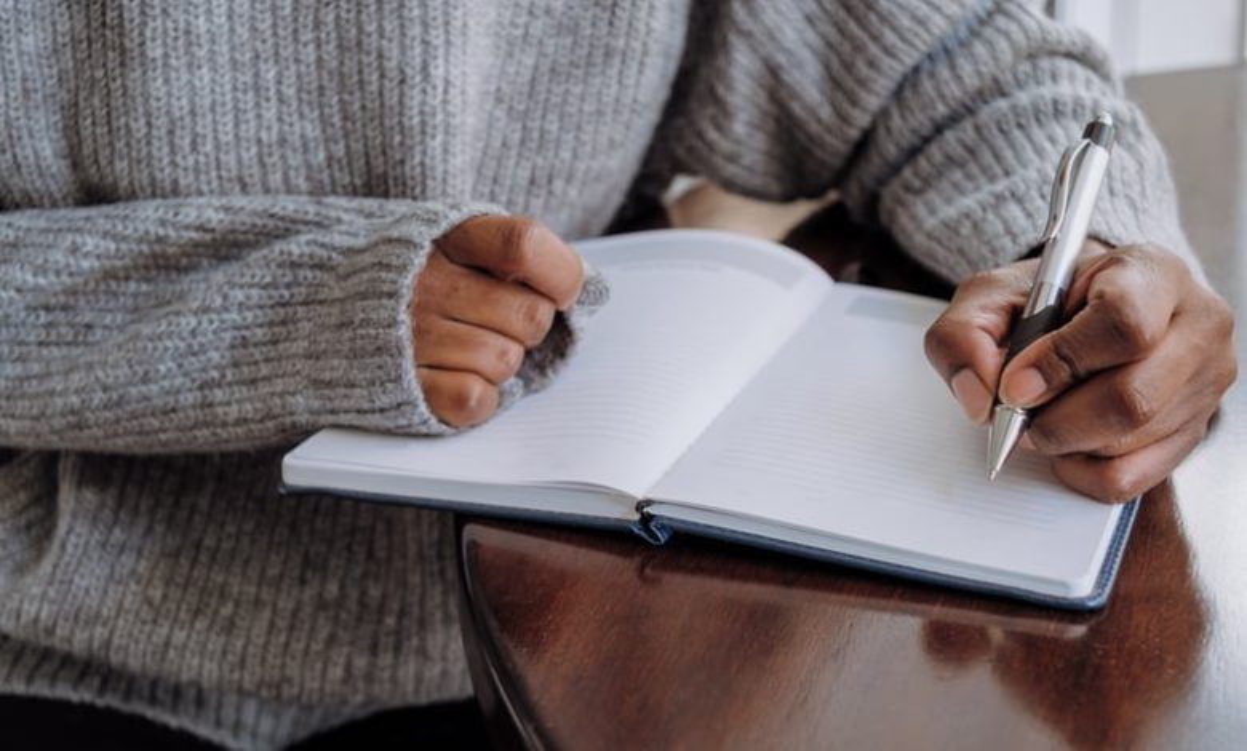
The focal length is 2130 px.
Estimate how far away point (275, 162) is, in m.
0.879
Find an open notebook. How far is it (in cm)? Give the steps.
Pixel: (750, 435)
Edges: (296, 448), (1134, 505)
Span in the image = √((1134 - 296)² + (505 - 448)²) = 840 px
Physical span ≈ 28.8 cm
Depth = focal length · physical span / span in the image = 2130 · 28.8 / 840 = 73.0 cm
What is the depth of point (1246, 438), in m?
0.748
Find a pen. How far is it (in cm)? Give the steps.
Pixel: (1052, 267)
Edges: (988, 475), (1100, 114)
Span in the image = √((1100 - 988)² + (475 - 114)²) = 378 px
Physical span ≈ 13.2 cm
Depth = focal length · physical span / span in the image = 2130 · 13.2 / 378 = 74.4 cm
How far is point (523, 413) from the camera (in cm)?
77.1
